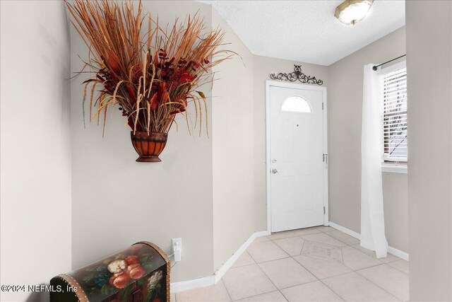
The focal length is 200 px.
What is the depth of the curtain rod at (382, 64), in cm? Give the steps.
Edges: (372, 69), (405, 54)
Physical size ~ 40.5 cm
Apparent size = sqrt((405 - 372)**2 + (69 - 54)**2) = 36 px
Depth = focal length * physical size / apparent size = 200 * 40.5 / 36 = 225.0 cm
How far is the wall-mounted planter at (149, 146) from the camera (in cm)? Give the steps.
Edges: (131, 140), (167, 140)
Physical size ~ 23.1 cm
Apparent size = 167 - 131 = 36 px
Depth = focal length * physical size / apparent size = 200 * 23.1 / 36 = 128.3 cm
